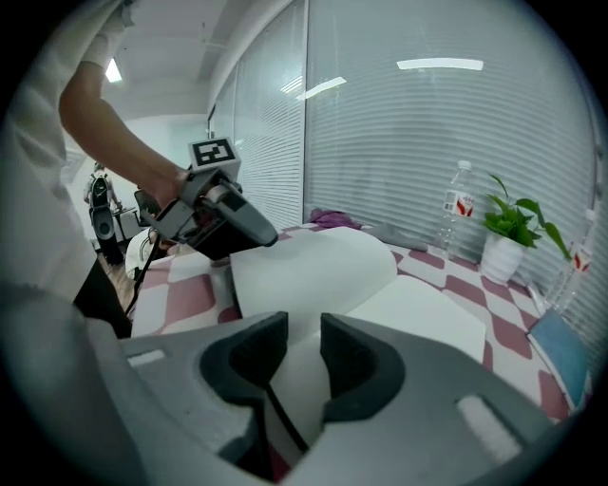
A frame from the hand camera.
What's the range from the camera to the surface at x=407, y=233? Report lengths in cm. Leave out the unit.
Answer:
42.0
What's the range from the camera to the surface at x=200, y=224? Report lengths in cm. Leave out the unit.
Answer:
18.8
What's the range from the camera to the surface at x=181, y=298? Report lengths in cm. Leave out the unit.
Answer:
14.6
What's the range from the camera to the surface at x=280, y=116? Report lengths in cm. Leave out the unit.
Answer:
67.1
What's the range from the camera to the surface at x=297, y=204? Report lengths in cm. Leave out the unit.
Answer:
75.9
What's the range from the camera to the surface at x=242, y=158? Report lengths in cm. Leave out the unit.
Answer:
115.8
